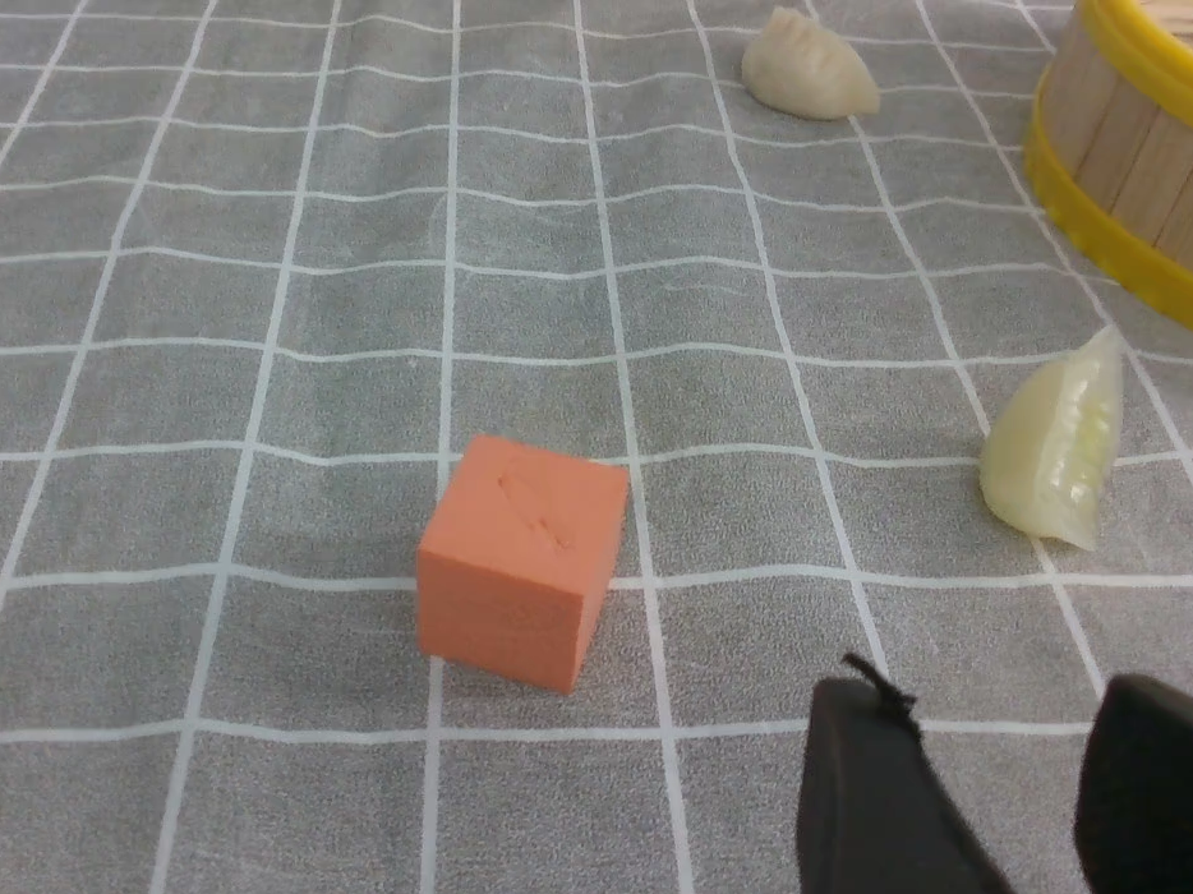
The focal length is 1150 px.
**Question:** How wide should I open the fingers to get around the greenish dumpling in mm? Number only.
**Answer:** 29

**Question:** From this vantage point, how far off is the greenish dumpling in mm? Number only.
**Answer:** 275

